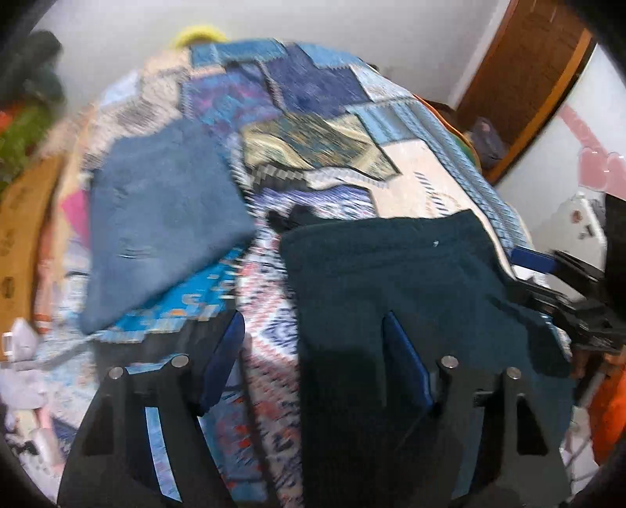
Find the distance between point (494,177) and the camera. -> 1053 mm
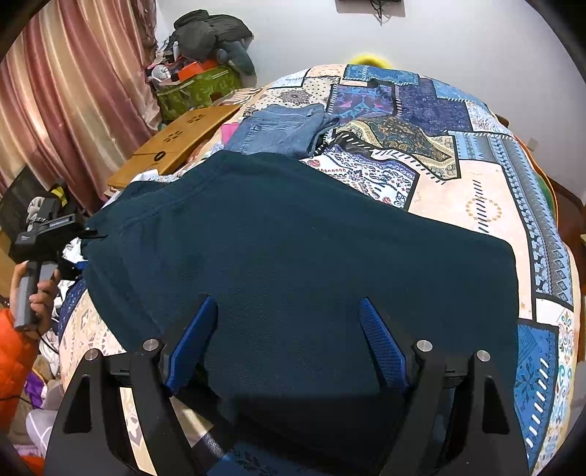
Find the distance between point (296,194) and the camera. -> 190 mm
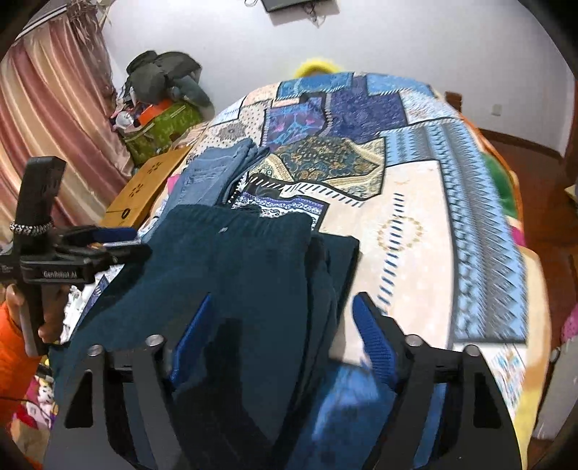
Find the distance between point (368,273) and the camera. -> 207 mm
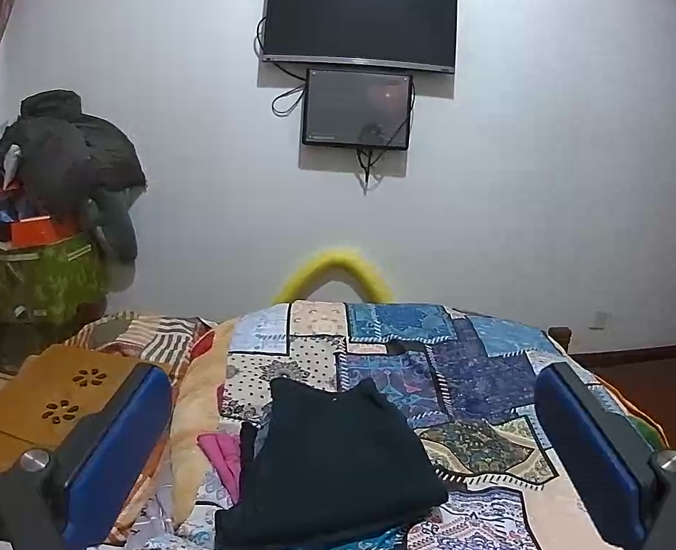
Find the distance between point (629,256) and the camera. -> 1746 mm
